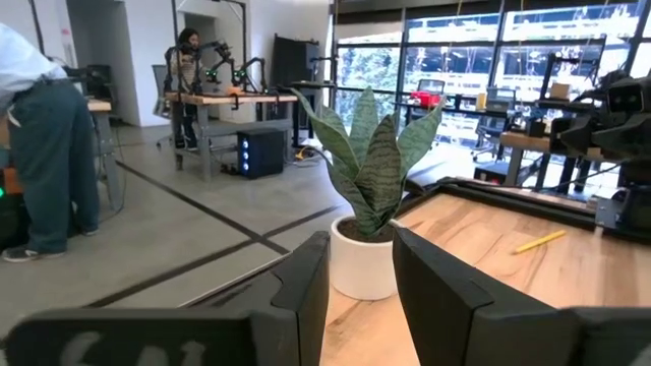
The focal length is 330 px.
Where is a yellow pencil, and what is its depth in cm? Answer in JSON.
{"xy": [536, 243], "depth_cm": 56.7}
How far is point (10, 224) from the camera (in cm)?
199.5
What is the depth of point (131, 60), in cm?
476.4
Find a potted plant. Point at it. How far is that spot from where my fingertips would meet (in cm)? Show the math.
Where the fingertips would meet: at (359, 244), depth ~ 11.0 cm
Potted plant: at (373, 157), depth ~ 32.1 cm
Forward = object depth - fingertip depth = 32.1 - 11.0 = 21.1 cm
Right of the fingertips ~ 3.4 cm
Down from the fingertips ~ -4.8 cm
Total distance = sqrt(forward**2 + right**2 + down**2) = sqrt(21.1**2 + 3.4**2 + (-4.8)**2) = 21.9 cm
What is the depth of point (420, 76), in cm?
463.8
